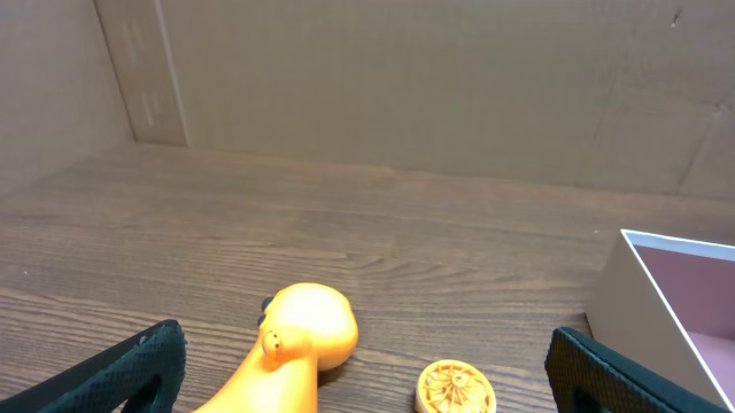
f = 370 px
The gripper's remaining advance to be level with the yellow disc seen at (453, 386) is 0.101 meters.
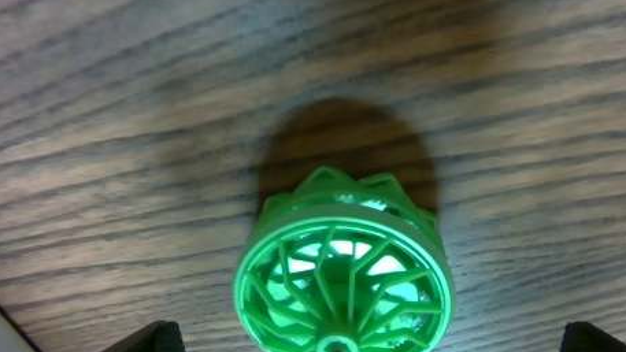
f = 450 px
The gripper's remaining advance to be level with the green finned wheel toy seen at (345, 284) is 0.006 meters.
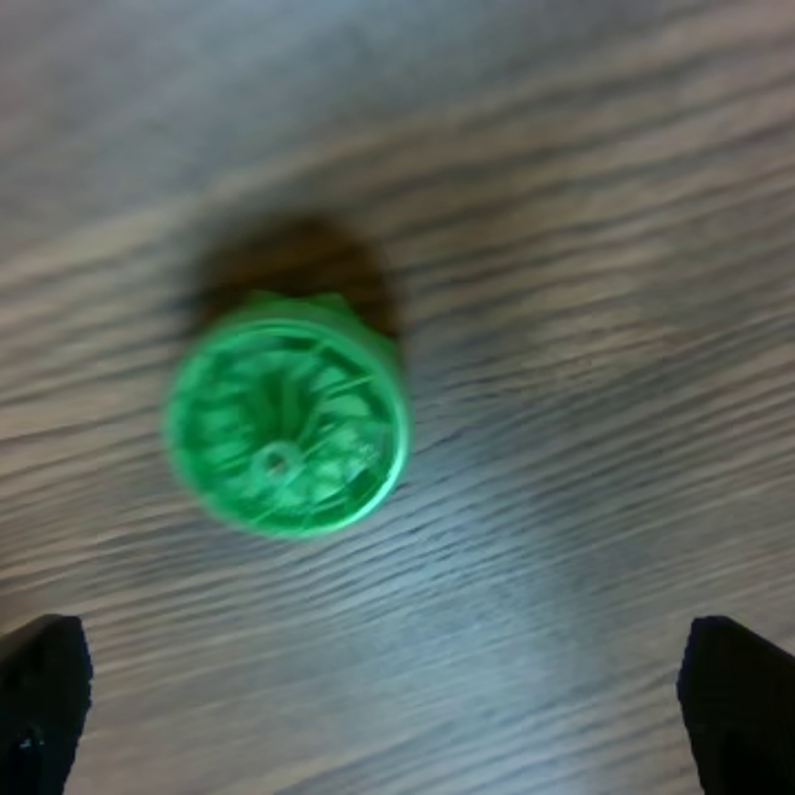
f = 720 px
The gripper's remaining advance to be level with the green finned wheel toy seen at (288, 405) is 0.059 meters.
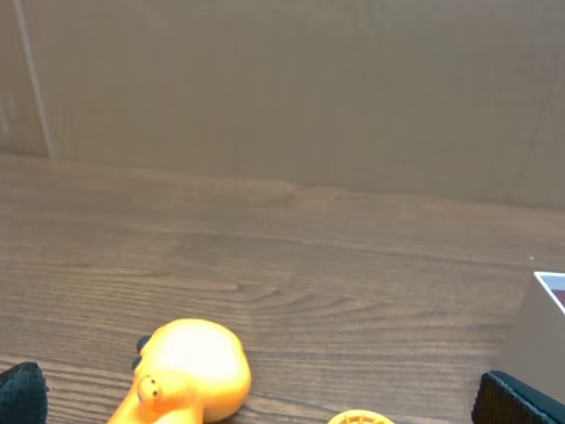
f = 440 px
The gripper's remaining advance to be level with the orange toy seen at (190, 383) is 0.101 meters.
